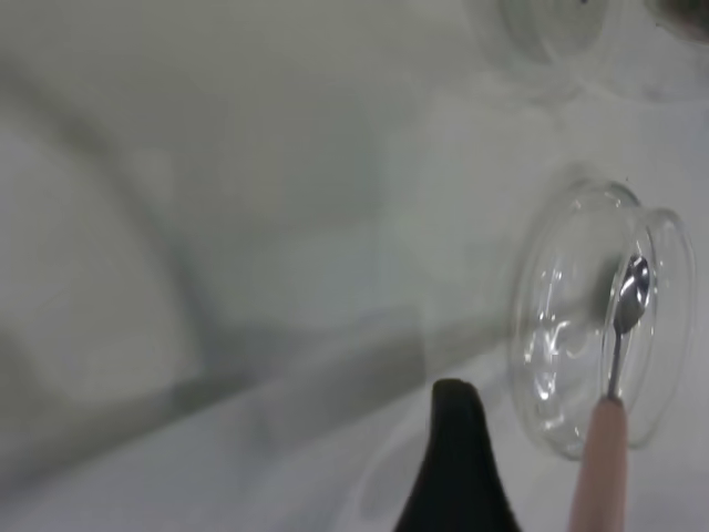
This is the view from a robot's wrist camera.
The spot at pixel (618, 202) lies at roughly 244 mm from the camera.
Going straight from the spot at pixel (641, 88) to the spot at pixel (170, 418) covers 210 mm.
Along the camera's viewing axis, the spot at pixel (114, 500) is 114 mm out.
Along the camera's viewing axis, the spot at pixel (206, 31) is 118 mm out.
From the viewpoint of this photo, the spot at pixel (641, 88) is 250 mm away.
